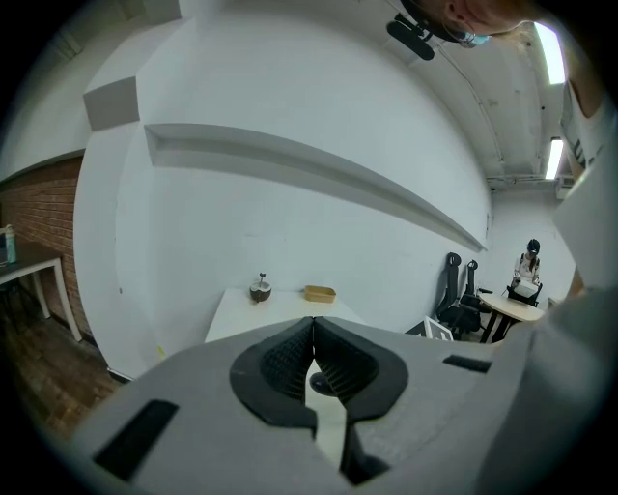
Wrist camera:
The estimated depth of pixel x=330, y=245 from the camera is 86 cm.
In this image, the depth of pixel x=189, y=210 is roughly 59 cm.
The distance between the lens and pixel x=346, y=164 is 71 cm.
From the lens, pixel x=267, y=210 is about 72 cm away.
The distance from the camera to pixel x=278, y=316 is 55 cm.
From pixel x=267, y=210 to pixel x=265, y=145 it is 33 cm.
